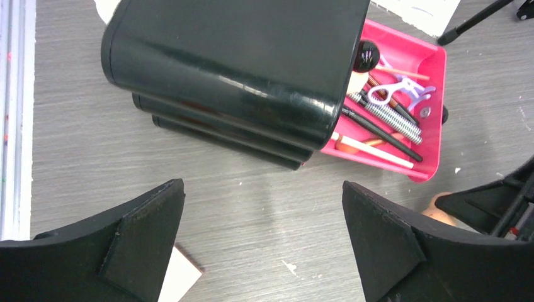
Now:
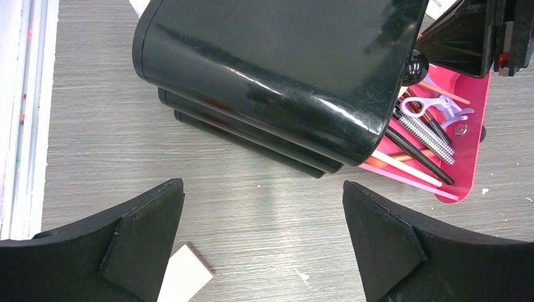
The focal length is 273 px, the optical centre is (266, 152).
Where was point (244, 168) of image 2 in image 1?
[225, 168]
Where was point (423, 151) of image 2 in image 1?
[393, 135]
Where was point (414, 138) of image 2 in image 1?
[384, 123]
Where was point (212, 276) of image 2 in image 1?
[201, 274]
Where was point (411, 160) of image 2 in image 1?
[382, 144]
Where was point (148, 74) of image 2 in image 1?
[119, 80]
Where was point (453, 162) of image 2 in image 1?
[421, 140]
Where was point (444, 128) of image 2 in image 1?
[411, 110]
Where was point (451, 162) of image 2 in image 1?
[419, 141]
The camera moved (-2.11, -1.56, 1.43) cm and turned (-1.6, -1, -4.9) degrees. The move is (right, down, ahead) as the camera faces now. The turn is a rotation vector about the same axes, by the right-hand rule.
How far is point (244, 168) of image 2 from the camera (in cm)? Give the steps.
In image 1: (225, 168)
Lens distortion: small
Without the rotation = (225, 168) rotated by (1.6, 1, 4.9) degrees = (229, 157)
Disparity in x = 229 - 244 = -15 px
Pixels from centre = 229 - 266 = -37 px
Depth = (focal length * move right - pixels from centre * move ahead) / disparity = (273 * (-2.11) - (-37) * 1.43) / (-15) = (-576.03 - (-52.91)) / (-15) = -523.12 / (-15) = 34.9 cm
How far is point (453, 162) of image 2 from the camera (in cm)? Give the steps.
In image 1: (421, 140)
Lens distortion: small
Without the rotation = (421, 140) rotated by (1.6, 1, 4.9) degrees = (428, 146)
Disparity in x = 428 - 453 = -25 px
Pixels from centre = 428 - 266 = 162 px
Depth = (focal length * move right - pixels from centre * move ahead) / disparity = (273 * (-2.11) - 162 * 1.43) / (-25) = (-576.03 - 231.66) / (-25) = -807.69 / (-25) = 32.3 cm
